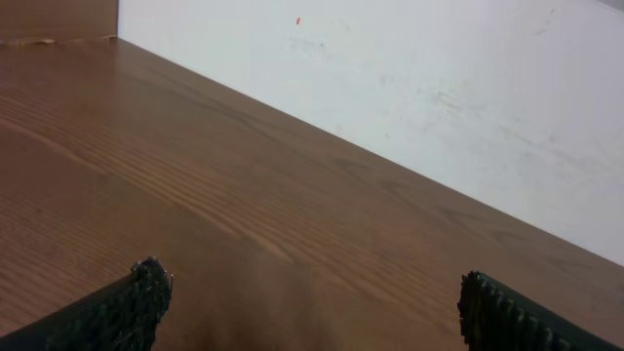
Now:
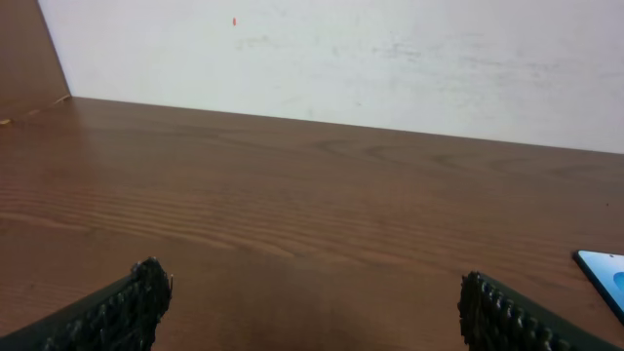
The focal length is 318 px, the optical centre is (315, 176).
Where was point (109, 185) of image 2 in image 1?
[134, 136]
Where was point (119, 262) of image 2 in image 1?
[127, 215]
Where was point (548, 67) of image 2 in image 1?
[573, 161]
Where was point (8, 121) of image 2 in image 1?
[52, 41]
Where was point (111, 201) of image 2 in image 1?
[132, 152]
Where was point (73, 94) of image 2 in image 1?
[120, 35]
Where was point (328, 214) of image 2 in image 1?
[334, 231]
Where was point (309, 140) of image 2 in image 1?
[331, 155]
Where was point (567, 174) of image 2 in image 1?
[561, 265]
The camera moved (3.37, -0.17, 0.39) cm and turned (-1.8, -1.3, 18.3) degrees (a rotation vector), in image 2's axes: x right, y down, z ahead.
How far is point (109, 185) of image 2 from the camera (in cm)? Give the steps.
Same point in image 1: (134, 136)
Lens distortion: small
Without the rotation = (134, 136) rotated by (1.8, 1.3, -18.3) degrees = (138, 184)
Shift in x = 138 − 109 = 29 px
Pixels from centre = 138 − 315 = -177 px
Depth = (focal length × move right − pixels from centre × move ahead) / shift = (318 × 3.37 − (-177) × 0.39) / 29 = (1071.66 − (-69.03)) / 29 = 1140.69 / 29 = 39.3 cm
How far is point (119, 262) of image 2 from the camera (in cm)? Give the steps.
Same point in image 1: (127, 215)
Lens distortion: small
Without the rotation = (127, 215) rotated by (1.8, 1.3, -18.3) degrees = (157, 259)
Shift in x = 157 − 119 = 38 px
Pixels from centre = 157 − 315 = -158 px
Depth = (focal length × move right − pixels from centre × move ahead) / shift = (318 × 3.37 − (-158) × 0.39) / 38 = (1071.66 − (-61.62)) / 38 = 1133.28 / 38 = 29.8 cm
